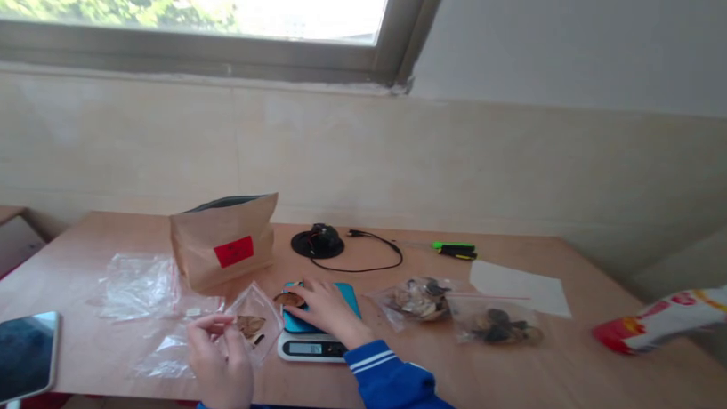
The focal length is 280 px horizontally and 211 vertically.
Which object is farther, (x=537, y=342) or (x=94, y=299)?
(x=537, y=342)

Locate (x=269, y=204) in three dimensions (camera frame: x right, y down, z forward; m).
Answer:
(-0.149, -0.003, 0.441)

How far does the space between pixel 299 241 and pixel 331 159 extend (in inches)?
9.60

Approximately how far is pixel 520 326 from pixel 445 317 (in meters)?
0.123

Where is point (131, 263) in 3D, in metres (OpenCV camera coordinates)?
(-0.428, 0.136, 0.433)

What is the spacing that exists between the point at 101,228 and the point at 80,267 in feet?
0.579

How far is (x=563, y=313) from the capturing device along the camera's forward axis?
58.1 centimetres

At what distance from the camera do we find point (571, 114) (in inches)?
25.12

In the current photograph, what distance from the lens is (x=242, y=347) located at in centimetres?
23.4

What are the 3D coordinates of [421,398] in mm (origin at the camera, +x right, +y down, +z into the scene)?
(63, 260, 265)

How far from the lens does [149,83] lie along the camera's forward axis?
498mm

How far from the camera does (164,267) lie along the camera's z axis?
1.528 feet

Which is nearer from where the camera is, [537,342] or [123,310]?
[123,310]

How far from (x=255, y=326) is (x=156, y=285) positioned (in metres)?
0.254

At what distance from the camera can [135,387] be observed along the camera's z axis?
10.14 inches

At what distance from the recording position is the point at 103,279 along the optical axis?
0.396 metres

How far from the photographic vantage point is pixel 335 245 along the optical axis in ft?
2.102

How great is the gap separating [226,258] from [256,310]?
0.129m

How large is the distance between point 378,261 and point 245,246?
0.306 m

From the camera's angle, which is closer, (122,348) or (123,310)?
(122,348)

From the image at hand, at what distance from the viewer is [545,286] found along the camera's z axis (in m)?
0.654
